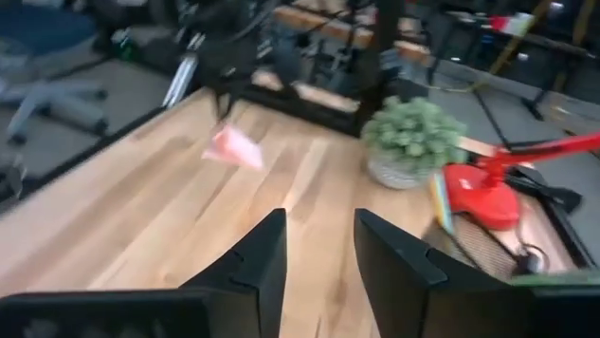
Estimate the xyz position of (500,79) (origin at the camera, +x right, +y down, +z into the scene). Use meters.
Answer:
(2.594, -1.163, 3.983)

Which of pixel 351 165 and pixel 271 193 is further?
pixel 351 165

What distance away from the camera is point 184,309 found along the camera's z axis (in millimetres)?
34

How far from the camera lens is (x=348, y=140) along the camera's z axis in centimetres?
61.5

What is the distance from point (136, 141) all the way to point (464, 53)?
4.50 metres

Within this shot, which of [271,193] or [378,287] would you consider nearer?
[378,287]

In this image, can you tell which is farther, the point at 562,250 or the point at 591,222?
the point at 591,222

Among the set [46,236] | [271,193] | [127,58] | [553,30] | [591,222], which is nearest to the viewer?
[46,236]

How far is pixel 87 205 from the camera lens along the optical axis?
36.2 cm

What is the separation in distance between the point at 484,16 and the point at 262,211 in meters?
4.06

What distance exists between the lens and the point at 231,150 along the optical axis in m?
0.39

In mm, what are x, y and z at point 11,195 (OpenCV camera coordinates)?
(-329, 30, 346)

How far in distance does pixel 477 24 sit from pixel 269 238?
4.19 meters

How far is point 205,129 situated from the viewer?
54.1 centimetres

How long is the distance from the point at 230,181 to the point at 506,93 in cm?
467.4

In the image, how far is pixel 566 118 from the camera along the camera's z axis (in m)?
3.69

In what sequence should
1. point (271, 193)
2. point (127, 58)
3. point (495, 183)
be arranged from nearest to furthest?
point (271, 193), point (495, 183), point (127, 58)

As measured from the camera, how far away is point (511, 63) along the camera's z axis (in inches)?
151.76

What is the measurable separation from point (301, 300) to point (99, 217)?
0.25 m

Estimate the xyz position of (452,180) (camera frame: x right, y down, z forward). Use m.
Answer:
(0.264, 0.020, 0.534)

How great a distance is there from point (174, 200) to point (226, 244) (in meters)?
0.10

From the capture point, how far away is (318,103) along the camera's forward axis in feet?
2.20

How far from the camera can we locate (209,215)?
0.39m
